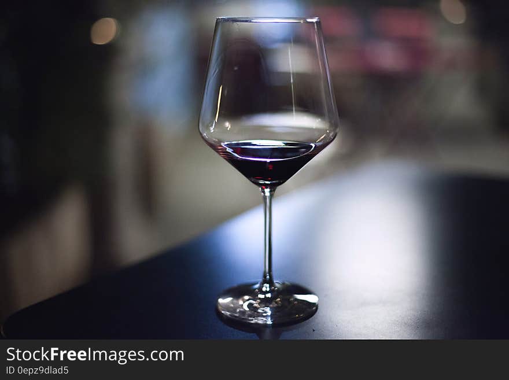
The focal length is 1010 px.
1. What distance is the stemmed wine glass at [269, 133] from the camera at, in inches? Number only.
30.7
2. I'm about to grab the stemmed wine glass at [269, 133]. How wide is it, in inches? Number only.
4.1
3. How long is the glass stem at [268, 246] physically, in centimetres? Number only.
8.4
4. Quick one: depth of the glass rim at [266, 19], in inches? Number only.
29.4
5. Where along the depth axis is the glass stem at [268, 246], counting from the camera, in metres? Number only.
0.772
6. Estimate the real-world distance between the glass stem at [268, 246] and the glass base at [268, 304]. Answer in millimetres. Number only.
45
